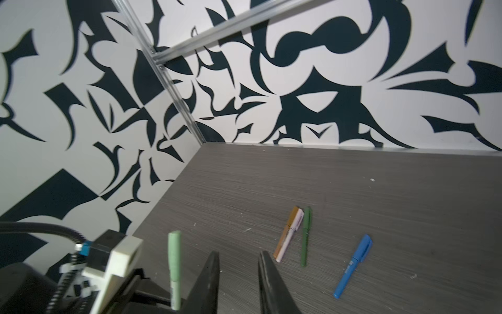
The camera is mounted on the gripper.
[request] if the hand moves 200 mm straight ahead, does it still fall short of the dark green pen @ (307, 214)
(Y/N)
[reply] Y
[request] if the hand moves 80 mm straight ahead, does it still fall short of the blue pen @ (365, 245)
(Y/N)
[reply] Y
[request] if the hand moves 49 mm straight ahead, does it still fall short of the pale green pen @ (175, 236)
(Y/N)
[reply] Y
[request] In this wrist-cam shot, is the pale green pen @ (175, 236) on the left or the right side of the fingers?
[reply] left
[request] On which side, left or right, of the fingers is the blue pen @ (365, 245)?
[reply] right
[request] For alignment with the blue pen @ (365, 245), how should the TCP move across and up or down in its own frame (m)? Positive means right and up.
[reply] (0.264, -0.227)
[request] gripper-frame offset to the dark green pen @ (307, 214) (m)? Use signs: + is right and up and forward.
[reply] (0.180, -0.237, 0.282)
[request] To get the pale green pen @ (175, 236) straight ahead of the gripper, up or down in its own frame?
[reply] down
